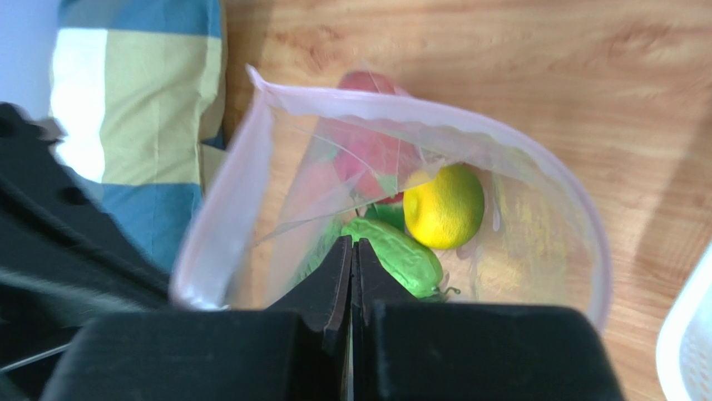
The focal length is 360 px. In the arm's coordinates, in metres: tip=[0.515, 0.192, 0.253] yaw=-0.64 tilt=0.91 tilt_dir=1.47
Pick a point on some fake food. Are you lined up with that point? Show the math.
Fake food: at (443, 205)
Where the gripper would land if lowered vertically: (468, 194)
Gap right in the image ≈ -0.015 m
Gap up in the image ≈ -0.007 m
Image right, in the arm's axes = (cos(yaw), sin(yaw)) = (cos(-0.64), sin(-0.64)) = (0.802, -0.597)
Image up, in the arm's axes = (-sin(yaw), cos(yaw)) = (0.597, 0.802)
Move = gap right · image right + gap up · image up = -0.015 · (0.802, -0.597) + (-0.007) · (0.597, 0.802) = (-0.016, 0.003) m
Goal = tip + move = (0.515, 0.192) + (-0.016, 0.003) = (0.499, 0.195) m
Distance to move = √((-0.016)² + 0.003²) = 0.016 m
Lined up (within 0.02 m)? 0.016 < 0.02, so yes
